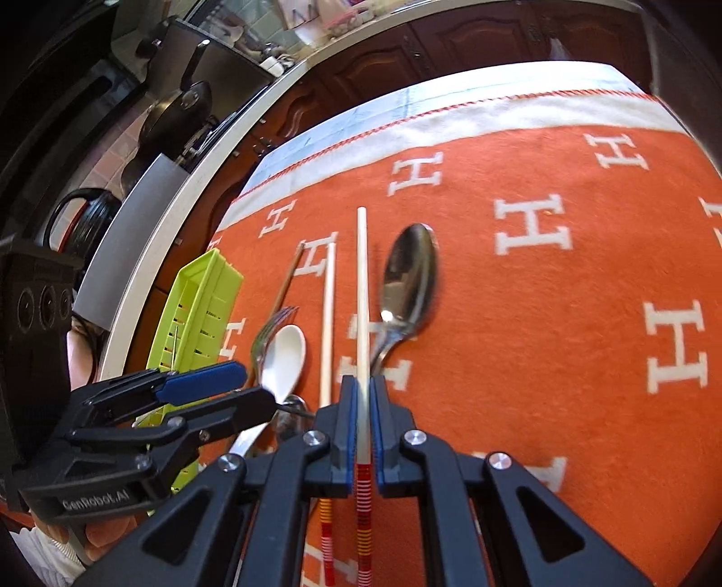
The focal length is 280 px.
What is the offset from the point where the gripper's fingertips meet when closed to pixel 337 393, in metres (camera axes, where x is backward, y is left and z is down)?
(-0.033, 0.016, 0.013)

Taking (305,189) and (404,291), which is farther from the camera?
(305,189)

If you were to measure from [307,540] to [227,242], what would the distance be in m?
0.384

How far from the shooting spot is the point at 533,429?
98mm

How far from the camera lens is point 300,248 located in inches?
9.60

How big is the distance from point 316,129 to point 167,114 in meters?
0.455

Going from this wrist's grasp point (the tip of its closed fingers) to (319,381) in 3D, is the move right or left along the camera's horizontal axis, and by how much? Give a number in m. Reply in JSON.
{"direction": "left", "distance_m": 0.029}

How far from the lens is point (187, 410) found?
9.5 centimetres

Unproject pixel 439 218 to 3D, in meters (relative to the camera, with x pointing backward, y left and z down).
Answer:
(-0.175, -0.052, -0.063)

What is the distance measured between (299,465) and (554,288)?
0.138 metres

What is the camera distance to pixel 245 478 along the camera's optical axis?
0.211 feet

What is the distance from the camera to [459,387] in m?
0.126

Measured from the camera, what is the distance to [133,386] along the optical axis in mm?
117

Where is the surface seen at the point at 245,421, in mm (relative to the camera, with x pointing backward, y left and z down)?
(-113, 54, 51)

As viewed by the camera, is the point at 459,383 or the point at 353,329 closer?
the point at 459,383

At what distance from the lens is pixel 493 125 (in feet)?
0.602

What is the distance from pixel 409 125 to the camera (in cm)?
24.7

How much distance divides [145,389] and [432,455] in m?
0.159

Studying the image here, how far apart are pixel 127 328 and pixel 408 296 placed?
0.440 meters

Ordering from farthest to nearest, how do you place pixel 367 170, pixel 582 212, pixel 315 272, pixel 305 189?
pixel 305 189
pixel 367 170
pixel 315 272
pixel 582 212

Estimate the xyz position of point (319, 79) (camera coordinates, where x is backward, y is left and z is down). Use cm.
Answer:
(-66.7, 14.1, -76.6)

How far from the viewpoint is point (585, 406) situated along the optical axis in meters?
0.088

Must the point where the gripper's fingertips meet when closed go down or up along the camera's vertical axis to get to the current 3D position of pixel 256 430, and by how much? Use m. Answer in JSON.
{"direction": "down", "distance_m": 0.046}

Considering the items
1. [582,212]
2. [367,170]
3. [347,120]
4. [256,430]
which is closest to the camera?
[582,212]

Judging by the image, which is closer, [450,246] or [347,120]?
[450,246]

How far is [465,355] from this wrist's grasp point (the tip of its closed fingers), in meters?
0.053

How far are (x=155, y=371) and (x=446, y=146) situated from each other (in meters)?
0.287
